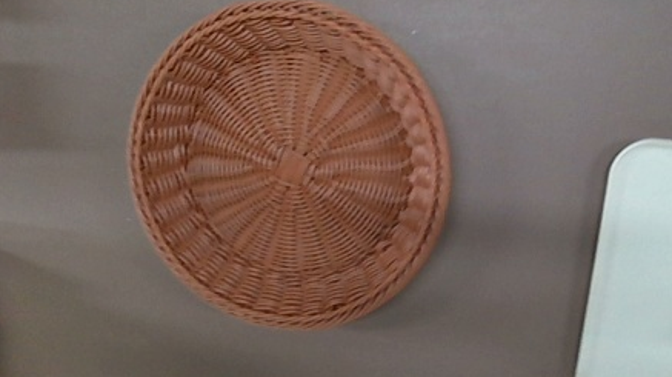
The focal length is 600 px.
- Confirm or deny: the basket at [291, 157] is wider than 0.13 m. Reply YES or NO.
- YES
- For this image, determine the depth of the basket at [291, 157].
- 0.568 m
